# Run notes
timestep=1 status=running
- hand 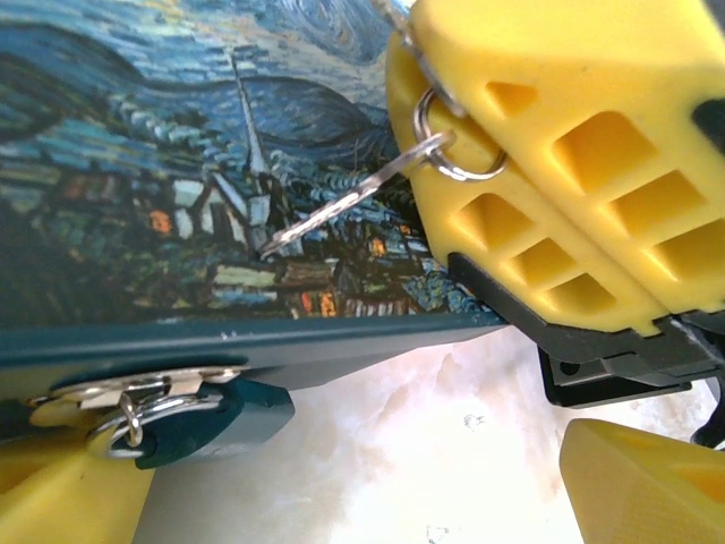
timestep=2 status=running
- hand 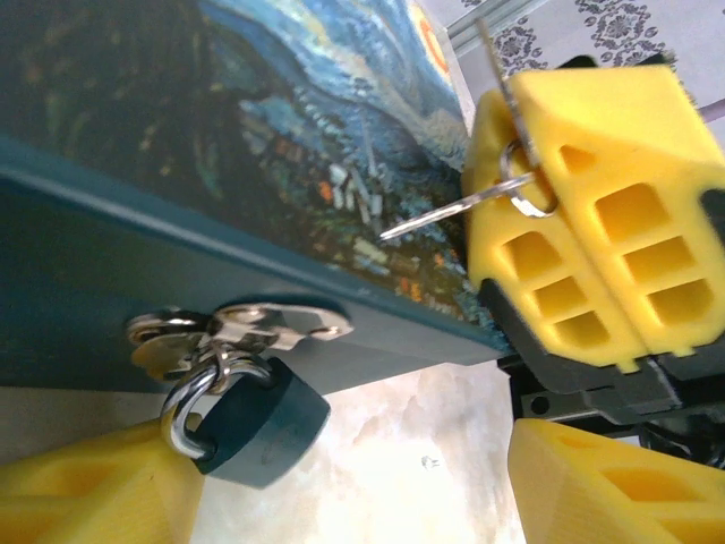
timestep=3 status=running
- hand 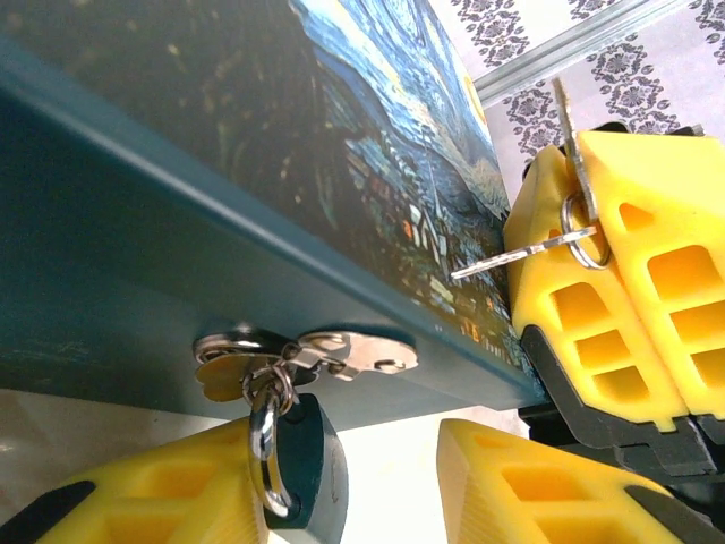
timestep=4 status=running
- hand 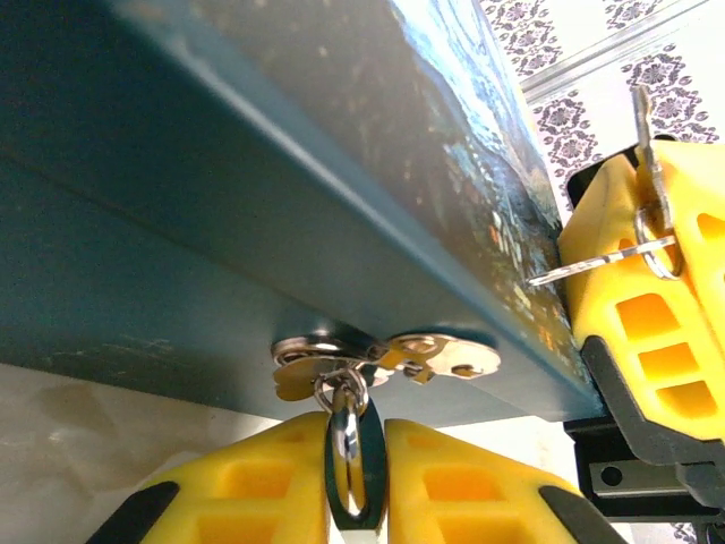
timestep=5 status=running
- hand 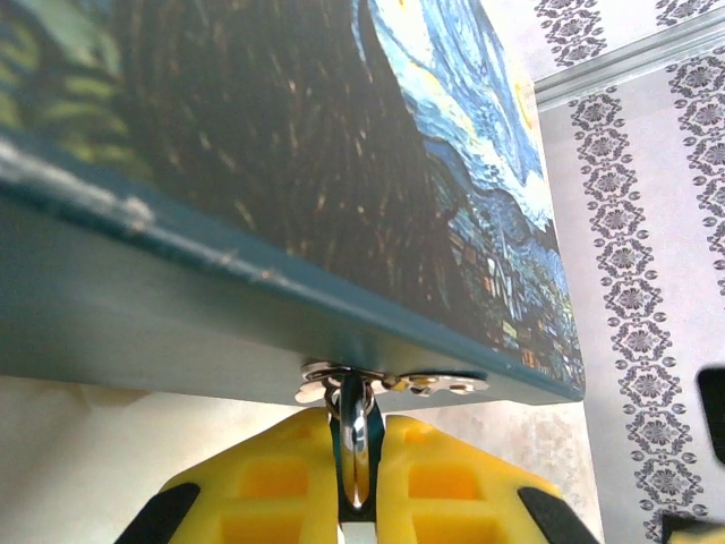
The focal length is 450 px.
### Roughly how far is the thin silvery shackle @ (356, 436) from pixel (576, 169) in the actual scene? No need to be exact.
~74cm.

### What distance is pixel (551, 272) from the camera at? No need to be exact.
~13cm.

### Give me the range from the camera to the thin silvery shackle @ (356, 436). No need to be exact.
~7cm.

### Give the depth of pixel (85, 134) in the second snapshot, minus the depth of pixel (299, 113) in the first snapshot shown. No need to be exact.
-4cm.

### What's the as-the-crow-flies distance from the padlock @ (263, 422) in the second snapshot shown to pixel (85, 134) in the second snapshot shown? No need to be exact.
~5cm.

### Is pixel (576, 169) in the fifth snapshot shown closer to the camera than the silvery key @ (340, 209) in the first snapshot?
No.

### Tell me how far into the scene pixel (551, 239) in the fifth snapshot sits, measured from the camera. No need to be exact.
~14cm.

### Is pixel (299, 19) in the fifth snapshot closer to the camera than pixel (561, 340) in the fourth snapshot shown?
Yes.

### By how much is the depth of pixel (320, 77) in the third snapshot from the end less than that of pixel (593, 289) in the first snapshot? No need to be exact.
2cm.

